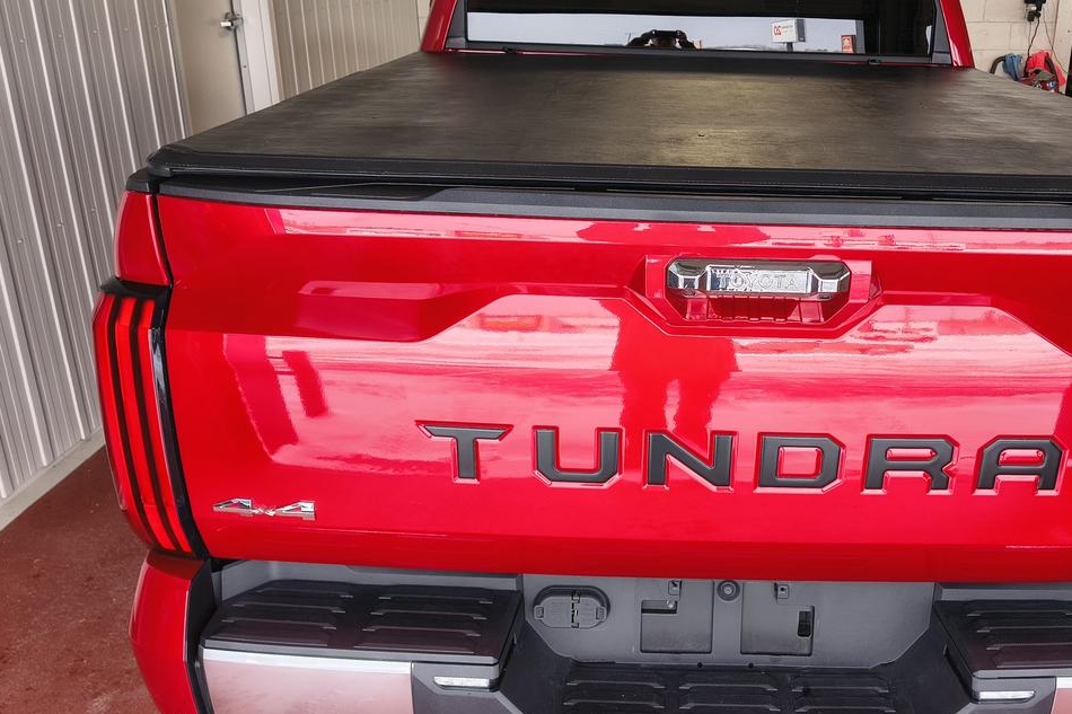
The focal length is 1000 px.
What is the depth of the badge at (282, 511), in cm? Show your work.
Endpoints: (213, 507), (315, 510)
Physical span ≈ 16.2 cm
Span in pixels = √((315 − 213)² + (510 − 507)²) = 102 px
Distance = focal length × physical span ÷ span in pixels = 1000 × 16.2 ÷ 102 = 158.8 cm
